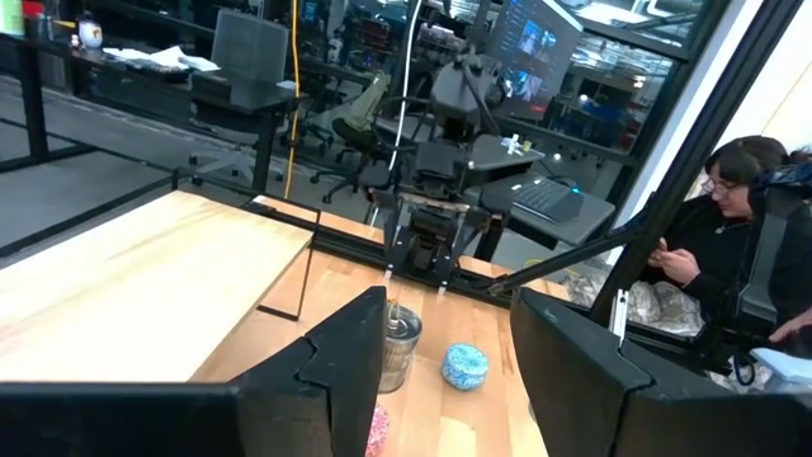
will need to grip the blue patterned holder at x=466, y=361, how wide is it
Use inches.
Approximately 2.3 inches

How far away from the viewer does the blue patterned holder at x=466, y=361 sit? Use inches.
Approximately 22.5 inches

